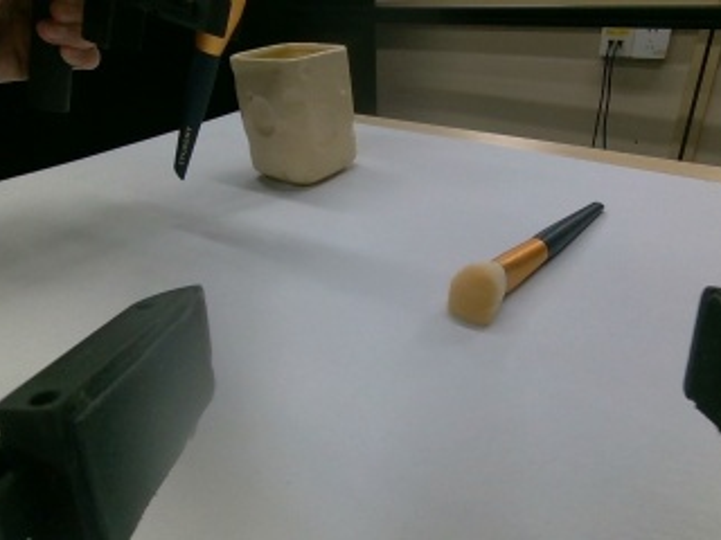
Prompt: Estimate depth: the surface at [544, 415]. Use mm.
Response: Roughly 202 millimetres.

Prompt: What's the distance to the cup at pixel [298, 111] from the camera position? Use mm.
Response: 408 millimetres.

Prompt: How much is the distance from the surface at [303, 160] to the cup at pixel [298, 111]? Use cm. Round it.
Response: Just about 4 centimetres.

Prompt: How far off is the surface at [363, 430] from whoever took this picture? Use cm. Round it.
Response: The surface at [363, 430] sits about 21 centimetres away.

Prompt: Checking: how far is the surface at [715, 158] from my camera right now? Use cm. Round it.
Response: Close to 127 centimetres.

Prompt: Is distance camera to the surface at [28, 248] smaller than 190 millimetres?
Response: no

